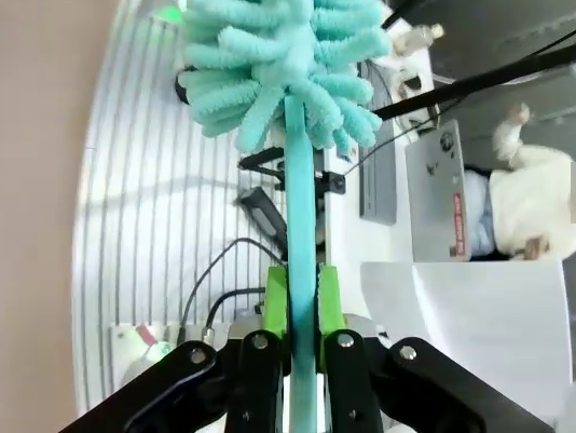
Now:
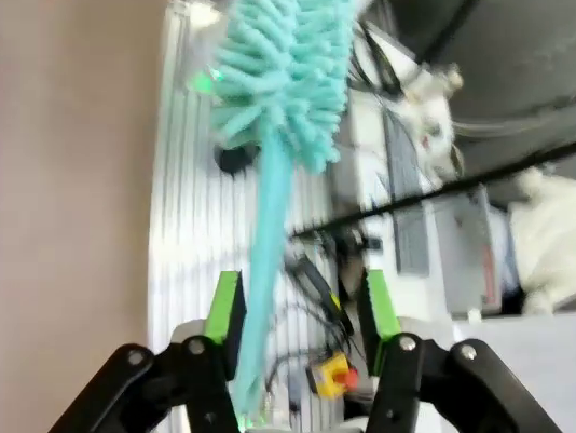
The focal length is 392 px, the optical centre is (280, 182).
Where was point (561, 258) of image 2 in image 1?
[540, 225]
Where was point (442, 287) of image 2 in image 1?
[410, 238]
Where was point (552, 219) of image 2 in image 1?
[533, 184]
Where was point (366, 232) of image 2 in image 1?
[327, 166]
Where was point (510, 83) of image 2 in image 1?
[499, 49]
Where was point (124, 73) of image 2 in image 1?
out of view
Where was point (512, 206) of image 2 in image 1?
[493, 169]
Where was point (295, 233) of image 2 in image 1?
[246, 159]
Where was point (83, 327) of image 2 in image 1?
[10, 235]
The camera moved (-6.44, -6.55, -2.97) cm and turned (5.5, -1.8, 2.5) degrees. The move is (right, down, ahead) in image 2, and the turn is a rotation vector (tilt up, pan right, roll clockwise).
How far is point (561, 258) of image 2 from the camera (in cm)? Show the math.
Same point in image 1: (540, 225)
Lens distortion: too large to triangulate
Depth by eye ≈ 136.4 cm
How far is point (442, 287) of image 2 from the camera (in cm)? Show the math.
Same point in image 1: (410, 238)
Lens distortion: too large to triangulate
Depth by eye ≈ 102.0 cm
